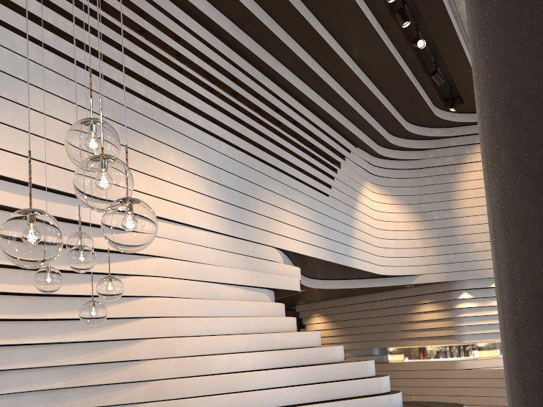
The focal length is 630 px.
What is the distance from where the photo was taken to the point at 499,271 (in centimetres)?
73

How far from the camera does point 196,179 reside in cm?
643

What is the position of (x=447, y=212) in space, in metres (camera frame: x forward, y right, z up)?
(12.66, 3.53, -0.19)

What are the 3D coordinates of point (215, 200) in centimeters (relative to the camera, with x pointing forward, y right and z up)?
(670, -59, 2)

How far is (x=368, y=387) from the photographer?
6.47 meters

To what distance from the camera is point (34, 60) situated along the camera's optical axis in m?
4.67

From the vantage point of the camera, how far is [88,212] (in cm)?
496

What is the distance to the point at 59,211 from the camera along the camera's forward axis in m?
4.69

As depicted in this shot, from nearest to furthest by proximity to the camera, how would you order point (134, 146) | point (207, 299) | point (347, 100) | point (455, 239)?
1. point (134, 146)
2. point (207, 299)
3. point (347, 100)
4. point (455, 239)

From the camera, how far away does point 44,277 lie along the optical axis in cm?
380

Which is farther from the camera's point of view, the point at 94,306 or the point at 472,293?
the point at 472,293

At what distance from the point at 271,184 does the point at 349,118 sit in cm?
338

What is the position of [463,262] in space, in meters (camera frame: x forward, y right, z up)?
(12.39, 3.80, -1.16)

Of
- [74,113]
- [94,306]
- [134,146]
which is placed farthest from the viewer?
[134,146]

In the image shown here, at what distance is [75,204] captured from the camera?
15.9 feet

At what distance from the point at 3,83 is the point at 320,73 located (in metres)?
5.56

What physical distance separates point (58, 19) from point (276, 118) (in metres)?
4.06

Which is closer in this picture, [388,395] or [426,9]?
[388,395]

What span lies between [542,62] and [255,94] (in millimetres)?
7743

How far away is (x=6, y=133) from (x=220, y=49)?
3632 millimetres

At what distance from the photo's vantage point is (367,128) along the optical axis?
1148cm

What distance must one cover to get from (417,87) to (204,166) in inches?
216

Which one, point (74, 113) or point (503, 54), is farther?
point (74, 113)
